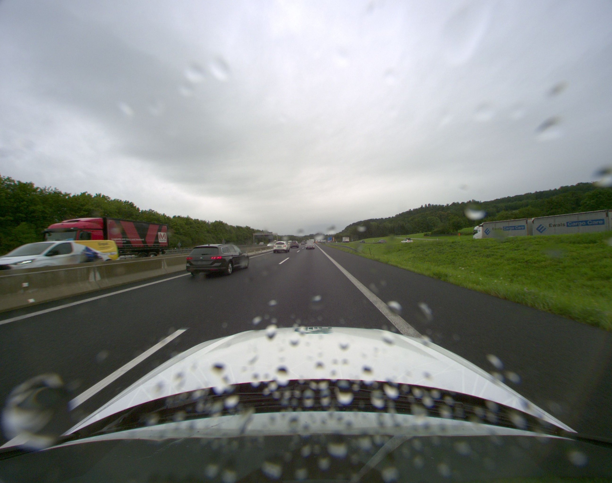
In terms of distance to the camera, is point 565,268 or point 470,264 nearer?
point 565,268

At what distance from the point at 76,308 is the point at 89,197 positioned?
63533mm

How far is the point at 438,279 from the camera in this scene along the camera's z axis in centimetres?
866

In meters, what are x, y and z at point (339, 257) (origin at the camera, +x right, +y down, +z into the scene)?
(2.60, 1.58, 20.69)

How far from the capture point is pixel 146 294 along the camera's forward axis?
7.01 metres

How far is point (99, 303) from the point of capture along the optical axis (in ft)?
19.6

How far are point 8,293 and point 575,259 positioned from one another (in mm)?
18140

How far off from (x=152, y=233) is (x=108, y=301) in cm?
1923

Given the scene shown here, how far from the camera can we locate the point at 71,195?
46.4 meters

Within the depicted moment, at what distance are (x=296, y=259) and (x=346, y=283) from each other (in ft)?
38.0

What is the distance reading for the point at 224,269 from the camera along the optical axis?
1006 centimetres

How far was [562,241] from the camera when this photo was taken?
11.5m

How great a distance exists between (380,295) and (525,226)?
41.9 m

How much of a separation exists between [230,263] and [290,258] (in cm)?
966

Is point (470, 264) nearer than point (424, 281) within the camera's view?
No

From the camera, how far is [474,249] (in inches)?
604

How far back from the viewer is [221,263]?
962cm

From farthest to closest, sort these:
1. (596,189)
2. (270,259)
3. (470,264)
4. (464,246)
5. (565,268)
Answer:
(596,189), (270,259), (464,246), (470,264), (565,268)

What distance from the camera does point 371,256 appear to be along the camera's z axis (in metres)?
20.4

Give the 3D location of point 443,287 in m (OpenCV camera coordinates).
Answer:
(4.24, 1.49, 7.28)

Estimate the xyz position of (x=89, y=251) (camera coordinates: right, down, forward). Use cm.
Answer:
(-1208, 61, 1255)

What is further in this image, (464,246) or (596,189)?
(596,189)

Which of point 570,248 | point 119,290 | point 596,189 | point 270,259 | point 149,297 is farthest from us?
point 596,189
